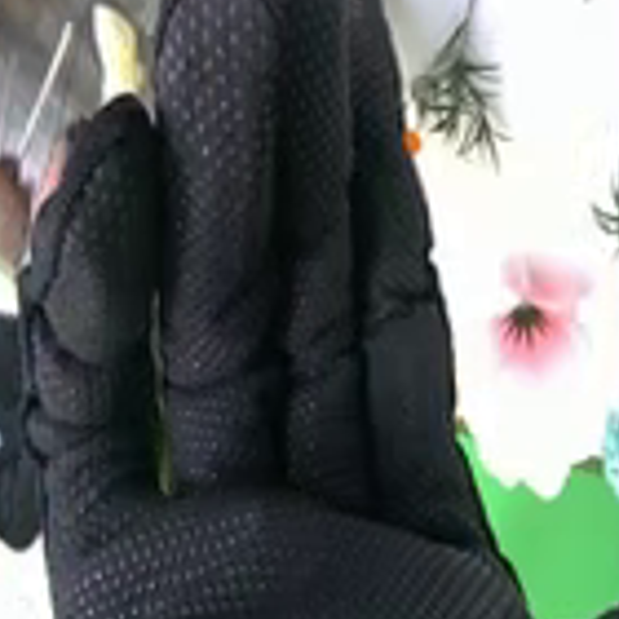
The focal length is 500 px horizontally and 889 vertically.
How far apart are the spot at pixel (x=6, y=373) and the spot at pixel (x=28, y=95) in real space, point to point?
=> They're about 70 cm apart.
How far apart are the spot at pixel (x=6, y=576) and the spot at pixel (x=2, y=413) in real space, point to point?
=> They're about 138 cm apart.
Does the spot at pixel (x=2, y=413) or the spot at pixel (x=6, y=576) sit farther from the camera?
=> That's the spot at pixel (x=6, y=576).
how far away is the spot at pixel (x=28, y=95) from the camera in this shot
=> That's 204 cm.
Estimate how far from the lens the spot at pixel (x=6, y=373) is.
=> Around 178 cm.
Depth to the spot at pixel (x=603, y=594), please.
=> Somewhere near 112 cm.
